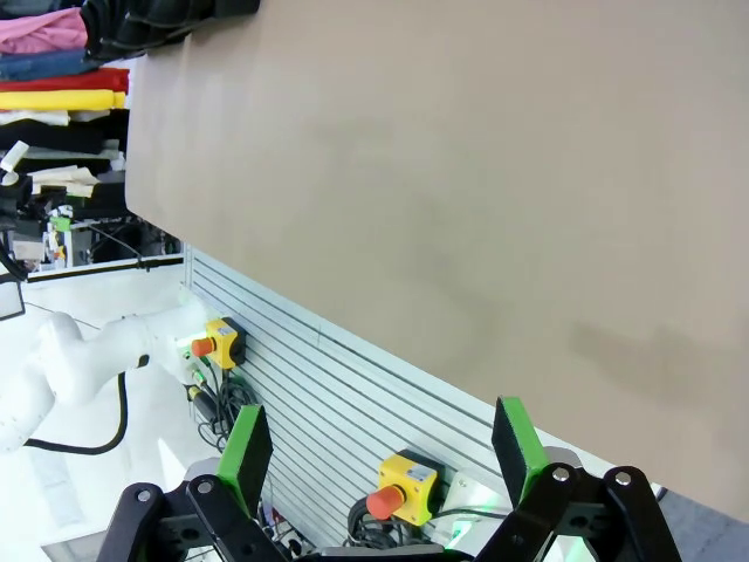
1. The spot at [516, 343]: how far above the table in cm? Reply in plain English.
Measured up from the table, the spot at [516, 343] is at 0.0 centimeters.
